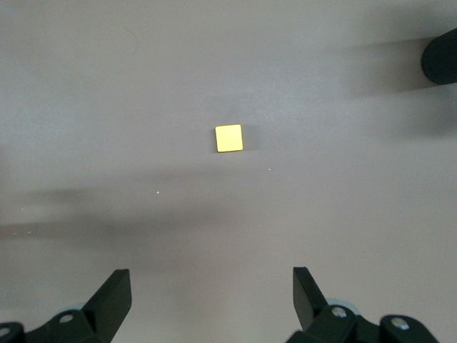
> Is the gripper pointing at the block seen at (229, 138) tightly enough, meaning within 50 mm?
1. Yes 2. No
2
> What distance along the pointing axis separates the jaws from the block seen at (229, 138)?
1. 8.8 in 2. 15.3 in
2
